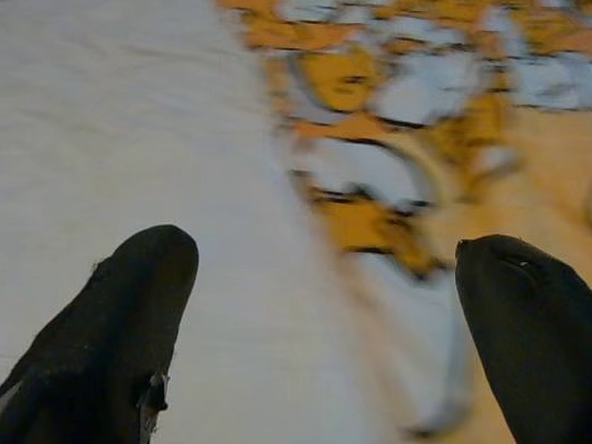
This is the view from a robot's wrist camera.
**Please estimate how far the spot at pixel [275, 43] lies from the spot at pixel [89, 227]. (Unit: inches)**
About 15.5 inches

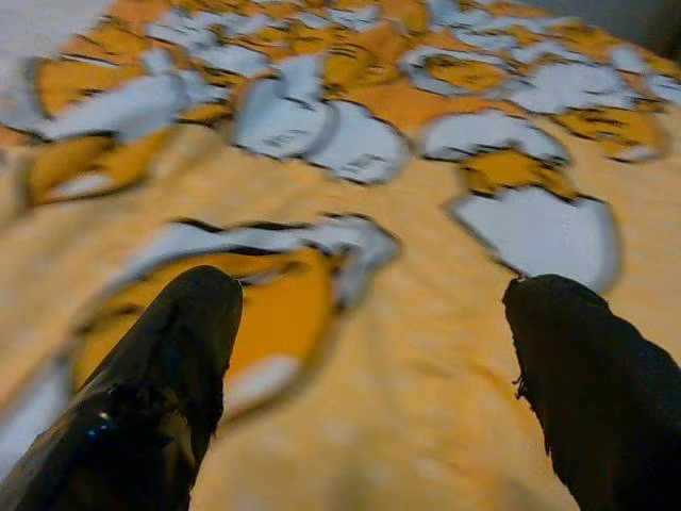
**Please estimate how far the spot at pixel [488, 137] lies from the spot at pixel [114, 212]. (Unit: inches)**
About 14.0 inches

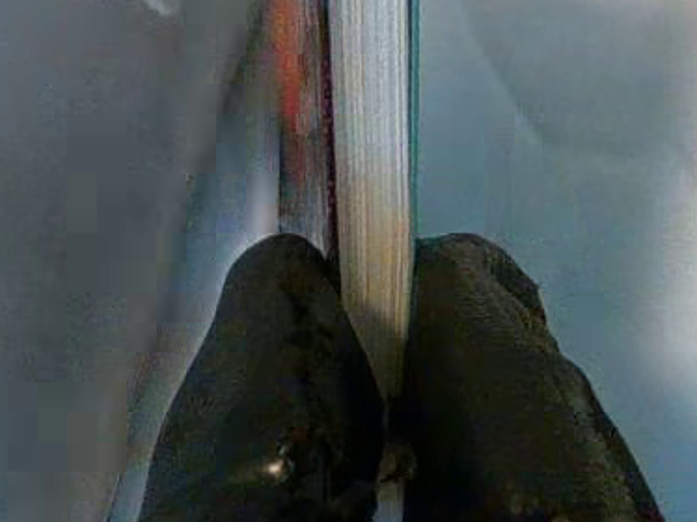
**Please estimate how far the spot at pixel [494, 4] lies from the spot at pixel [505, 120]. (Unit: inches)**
About 2.0 inches

